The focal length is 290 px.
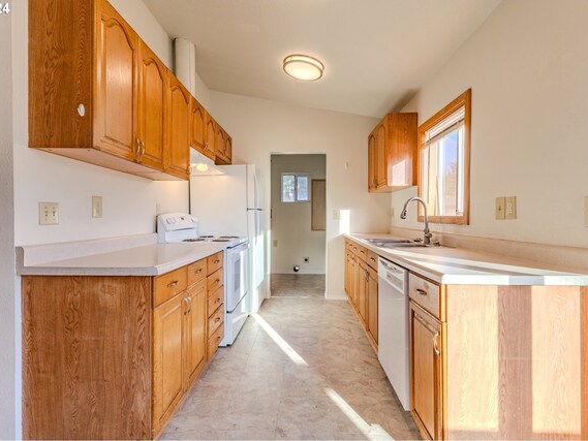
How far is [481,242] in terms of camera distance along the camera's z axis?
1.86 m

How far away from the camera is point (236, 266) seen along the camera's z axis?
2.76 meters

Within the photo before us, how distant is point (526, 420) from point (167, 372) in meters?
1.54

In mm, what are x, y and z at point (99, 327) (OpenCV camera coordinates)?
(-860, 476, 1295)

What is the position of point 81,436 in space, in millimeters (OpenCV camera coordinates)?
(-951, 966, 1307)

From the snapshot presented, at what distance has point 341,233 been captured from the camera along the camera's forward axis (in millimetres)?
3917

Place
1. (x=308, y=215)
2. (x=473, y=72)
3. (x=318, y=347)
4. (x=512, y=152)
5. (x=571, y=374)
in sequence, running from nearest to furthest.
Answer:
(x=571, y=374) < (x=512, y=152) < (x=473, y=72) < (x=318, y=347) < (x=308, y=215)

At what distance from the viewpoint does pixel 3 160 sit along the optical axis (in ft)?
4.14

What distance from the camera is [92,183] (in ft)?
5.70

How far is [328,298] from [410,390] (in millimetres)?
2449

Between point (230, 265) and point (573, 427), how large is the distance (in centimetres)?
223

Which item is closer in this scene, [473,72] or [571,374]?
[571,374]

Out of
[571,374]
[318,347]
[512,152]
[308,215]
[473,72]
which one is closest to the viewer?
[571,374]

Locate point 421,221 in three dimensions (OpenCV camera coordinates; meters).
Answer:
(1.24, 0.01, 2.87)

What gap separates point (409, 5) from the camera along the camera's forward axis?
1813mm

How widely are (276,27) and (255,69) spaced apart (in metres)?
0.84

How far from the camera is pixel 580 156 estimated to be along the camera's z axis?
1.22m

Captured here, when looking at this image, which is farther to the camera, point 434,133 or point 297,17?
point 434,133

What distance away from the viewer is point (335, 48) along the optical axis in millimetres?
2417

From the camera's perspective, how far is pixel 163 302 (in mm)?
1388

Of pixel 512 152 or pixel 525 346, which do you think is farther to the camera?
pixel 512 152

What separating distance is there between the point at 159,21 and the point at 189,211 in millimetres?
1781

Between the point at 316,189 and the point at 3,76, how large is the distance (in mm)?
4728
